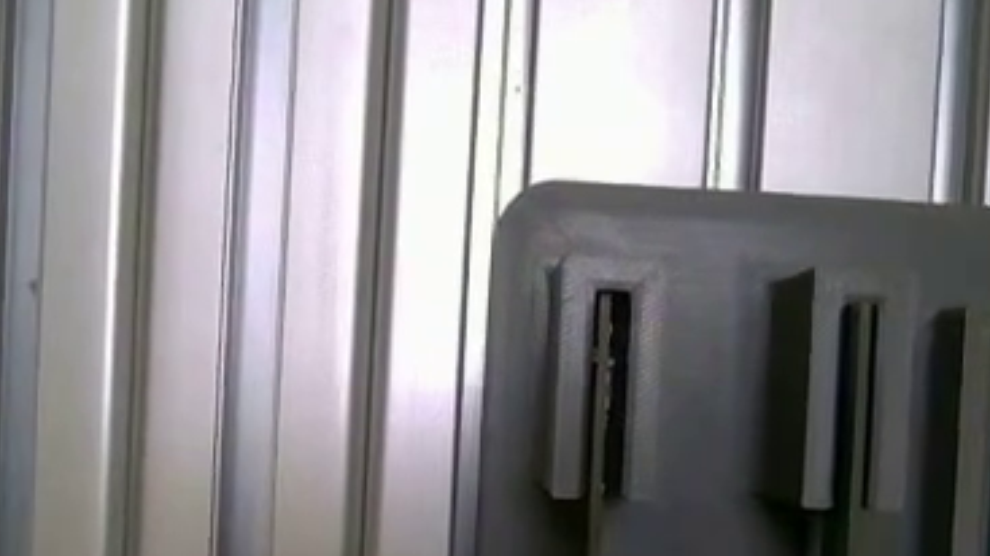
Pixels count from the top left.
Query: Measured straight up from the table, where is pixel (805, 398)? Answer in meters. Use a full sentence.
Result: Measured up from the table, pixel (805, 398) is at 0.030 metres.
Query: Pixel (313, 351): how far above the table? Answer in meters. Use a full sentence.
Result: Pixel (313, 351) is 0.000 metres above the table.
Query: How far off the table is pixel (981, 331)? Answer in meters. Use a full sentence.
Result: Relative to the table, the height of pixel (981, 331) is 0.019 metres.
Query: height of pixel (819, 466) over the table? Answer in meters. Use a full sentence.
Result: Relative to the table, the height of pixel (819, 466) is 0.031 metres.
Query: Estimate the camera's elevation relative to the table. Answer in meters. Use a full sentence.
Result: The camera is 0.182 metres above the table.
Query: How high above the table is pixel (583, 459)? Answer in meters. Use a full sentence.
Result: Pixel (583, 459) is 0.030 metres above the table.
